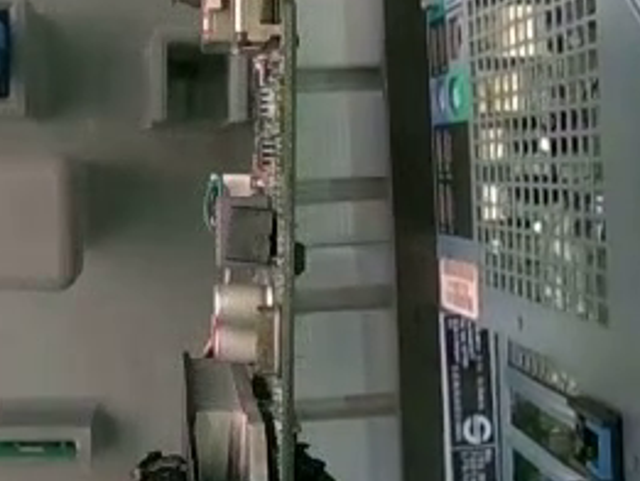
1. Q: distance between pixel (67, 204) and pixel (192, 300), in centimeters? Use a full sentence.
Taking depth into account, pixel (67, 204) and pixel (192, 300) are 14.7 cm apart.
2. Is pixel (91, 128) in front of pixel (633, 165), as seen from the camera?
No.
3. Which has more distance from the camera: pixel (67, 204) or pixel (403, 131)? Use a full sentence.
Between pixel (403, 131) and pixel (67, 204), the object deeper in the scene is pixel (403, 131).
